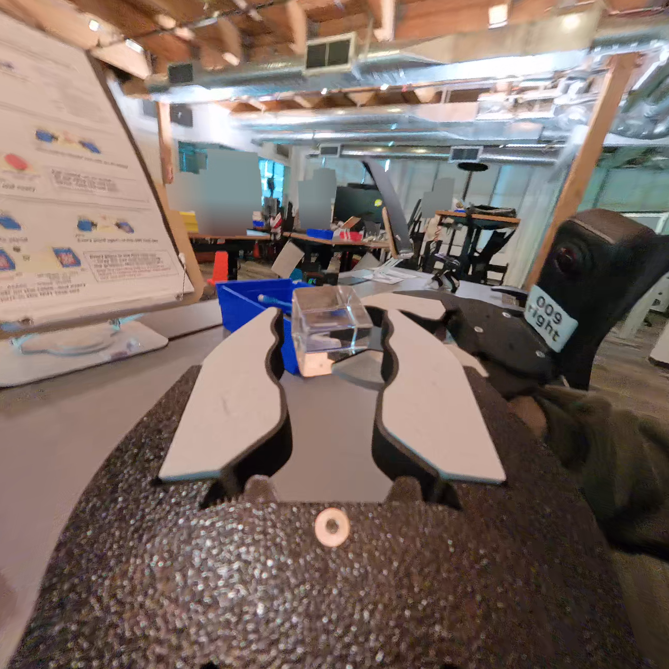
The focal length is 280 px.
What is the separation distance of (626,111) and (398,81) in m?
2.423

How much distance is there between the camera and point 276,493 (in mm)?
281

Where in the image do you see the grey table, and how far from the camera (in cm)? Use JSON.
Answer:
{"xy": [90, 416], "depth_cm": 34.5}

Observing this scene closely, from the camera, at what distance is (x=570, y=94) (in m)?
3.482

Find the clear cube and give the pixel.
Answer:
(331, 325)

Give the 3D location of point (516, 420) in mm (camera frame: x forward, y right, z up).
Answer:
(73, 48, -22)

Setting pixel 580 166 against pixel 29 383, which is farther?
pixel 580 166

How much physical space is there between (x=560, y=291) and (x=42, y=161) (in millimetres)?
610

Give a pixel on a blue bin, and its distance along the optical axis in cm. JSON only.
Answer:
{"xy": [250, 307], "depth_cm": 52.9}

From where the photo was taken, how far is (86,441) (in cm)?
31.0

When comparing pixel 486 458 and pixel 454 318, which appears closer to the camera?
pixel 486 458

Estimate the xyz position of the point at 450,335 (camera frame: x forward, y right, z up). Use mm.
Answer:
(231, 95, -1)

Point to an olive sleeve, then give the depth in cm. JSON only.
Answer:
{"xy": [615, 452], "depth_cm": 24.1}

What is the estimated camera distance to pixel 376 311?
0.197 m

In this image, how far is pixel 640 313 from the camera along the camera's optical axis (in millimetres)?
3731

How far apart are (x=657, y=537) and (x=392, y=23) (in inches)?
194.62

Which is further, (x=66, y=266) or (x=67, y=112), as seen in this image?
(x=67, y=112)

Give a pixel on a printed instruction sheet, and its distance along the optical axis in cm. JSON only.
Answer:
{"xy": [72, 181], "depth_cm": 40.3}

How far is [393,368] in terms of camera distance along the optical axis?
9.4cm

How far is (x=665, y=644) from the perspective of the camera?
0.147 m

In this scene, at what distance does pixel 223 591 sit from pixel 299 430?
33.9cm

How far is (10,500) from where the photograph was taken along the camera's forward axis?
0.243 meters
